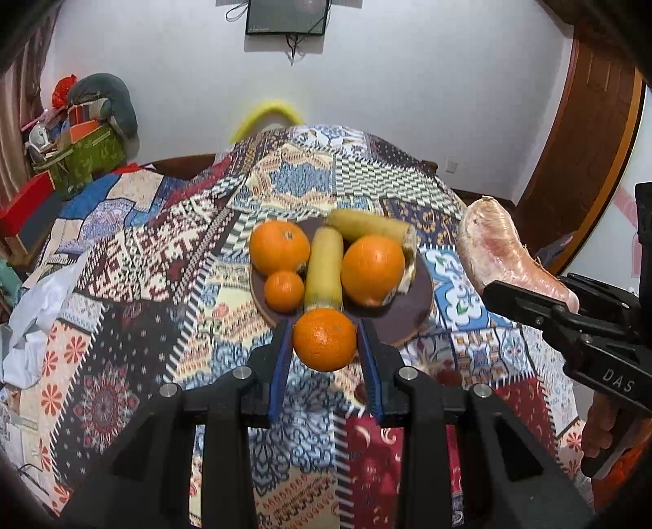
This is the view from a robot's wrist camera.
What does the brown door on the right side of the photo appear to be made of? The door appears to be made of wood.
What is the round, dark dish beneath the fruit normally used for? Holding or serving food.
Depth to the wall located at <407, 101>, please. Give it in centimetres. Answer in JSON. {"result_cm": 120.6}
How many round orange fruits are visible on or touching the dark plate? Four orange fruits.
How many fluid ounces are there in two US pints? There are 32 US fluid ounces in two US pints.
